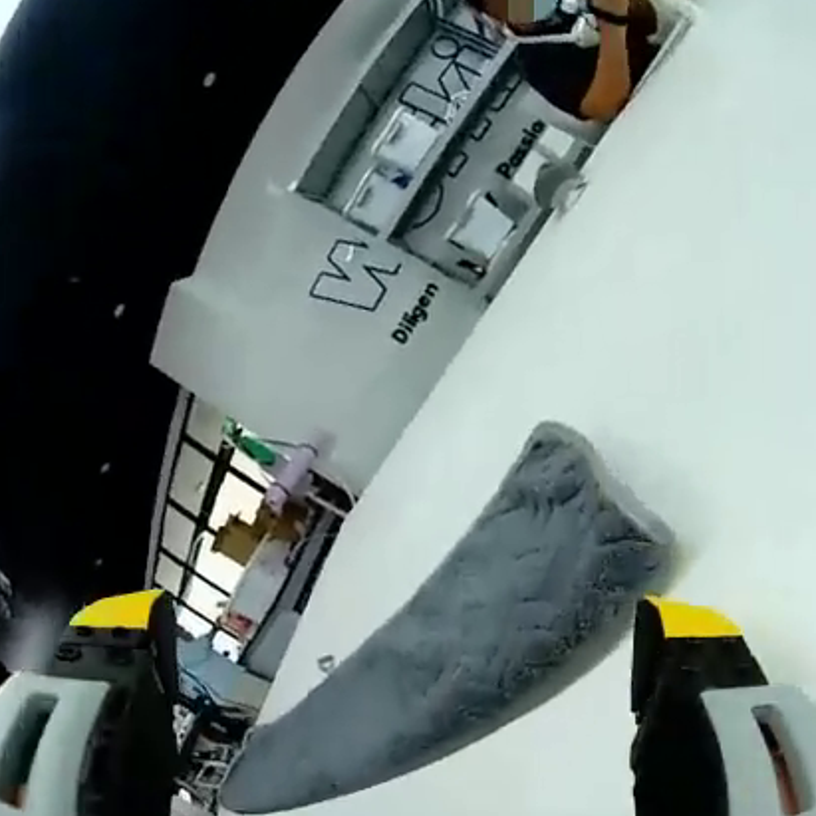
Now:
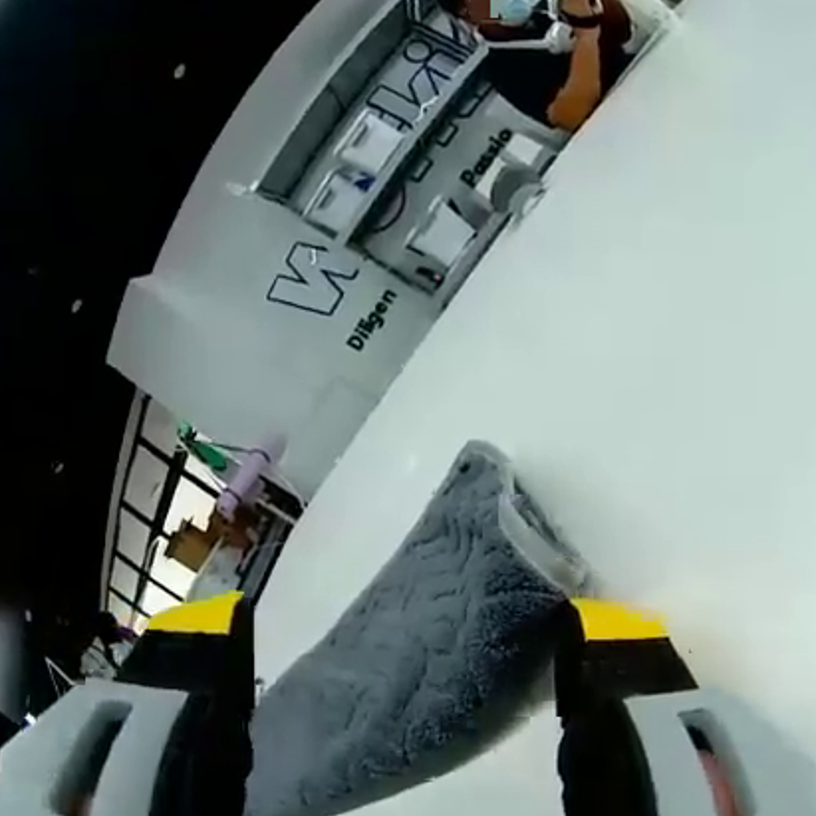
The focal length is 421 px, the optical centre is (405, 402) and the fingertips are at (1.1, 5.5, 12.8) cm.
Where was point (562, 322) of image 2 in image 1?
[617, 312]
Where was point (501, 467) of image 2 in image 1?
[575, 442]
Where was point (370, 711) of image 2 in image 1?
[463, 662]
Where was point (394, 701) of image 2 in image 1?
[487, 651]
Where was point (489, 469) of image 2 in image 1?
[562, 446]
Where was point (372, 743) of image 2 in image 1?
[468, 689]
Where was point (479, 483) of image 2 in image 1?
[552, 458]
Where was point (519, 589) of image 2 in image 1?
[624, 539]
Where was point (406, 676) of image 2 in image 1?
[498, 627]
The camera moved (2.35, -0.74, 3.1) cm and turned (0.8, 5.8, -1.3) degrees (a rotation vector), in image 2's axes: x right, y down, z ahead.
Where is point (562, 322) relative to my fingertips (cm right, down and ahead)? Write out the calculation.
In image 1: (617, 312)
Lens distortion: too large to triangulate
Depth by eye ≈ 29.5 cm
Right of the camera ≈ 11.7 cm
Down from the camera ≈ -6.0 cm
Offset = (right, down, depth) − fingertips = (11.7, -6.0, 29.5) − (1.1, 5.5, 12.8) = (10.6, -11.5, 16.7) cm
Would the fingertips close on that exact spot? no
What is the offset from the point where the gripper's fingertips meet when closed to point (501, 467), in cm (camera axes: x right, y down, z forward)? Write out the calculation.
In image 1: (575, 442)
Lens distortion: too large to triangulate
Depth by eye ≈ 18.9 cm
Right of the camera = (x − centre x) × depth ÷ focal length = (501 − 405) × 18.9 ÷ 421 = 4.3 cm
Down from the camera = (y − centre y) × depth ÷ focal length = (467 − 402) × 18.9 ÷ 421 = 2.9 cm
Offset = (right, down, depth) − fingertips = (4.3, 2.9, 18.9) − (1.1, 5.5, 12.8) = (3.2, -2.6, 6.1) cm
Would the fingertips close on that exact spot? no
